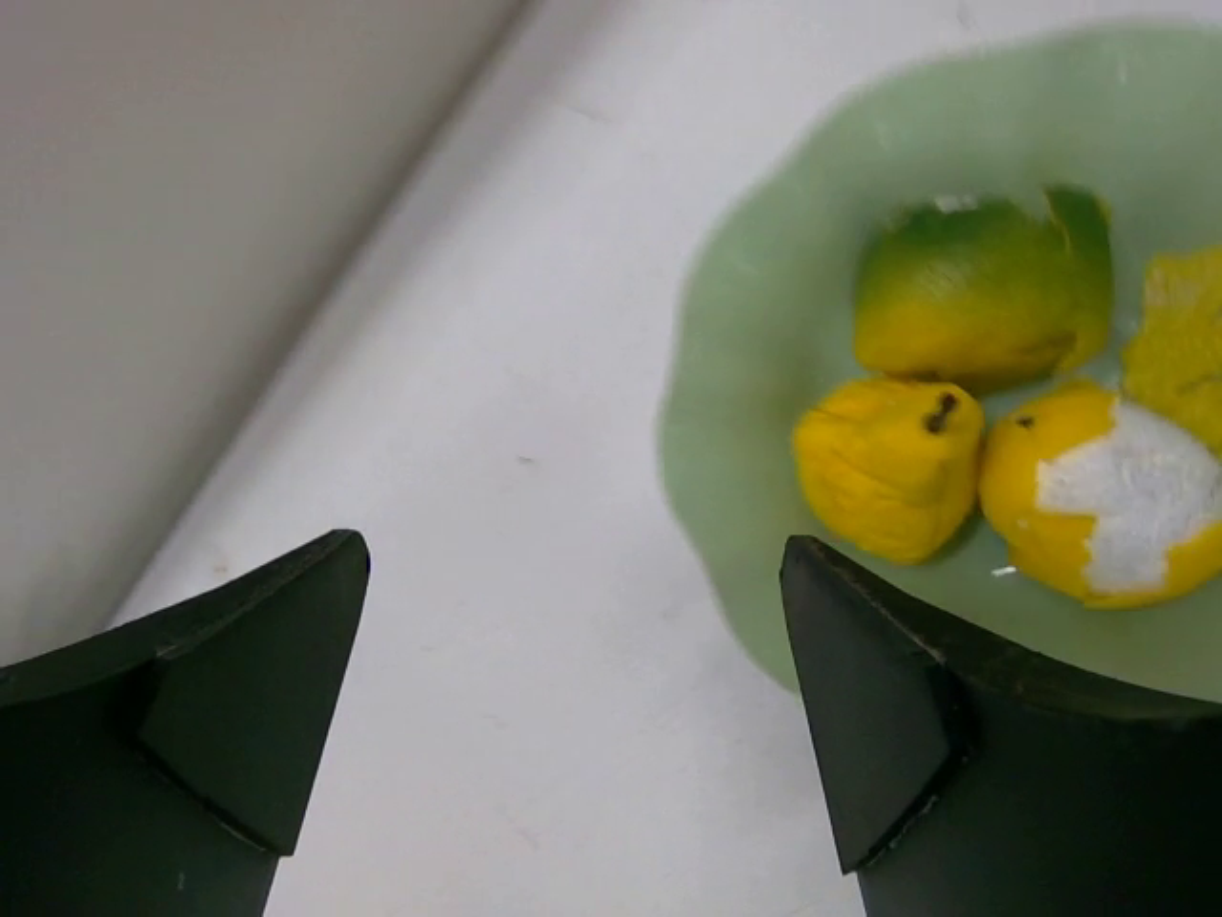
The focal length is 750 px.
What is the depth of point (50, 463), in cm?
42.9
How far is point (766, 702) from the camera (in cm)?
32.4
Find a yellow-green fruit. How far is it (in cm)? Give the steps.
Position in the image: (982, 295)
Endpoints: (971, 203), (994, 387)
Span in the image = sqrt((994 - 971)^2 + (387 - 203)^2) = 185 px
Physical span: about 5.9 cm
Distance from the camera = focal length * physical span / span in the image = 750 * 5.9 / 185 = 23.9 cm
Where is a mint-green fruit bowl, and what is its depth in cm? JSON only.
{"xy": [1110, 109], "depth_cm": 22.0}
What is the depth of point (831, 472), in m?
0.26
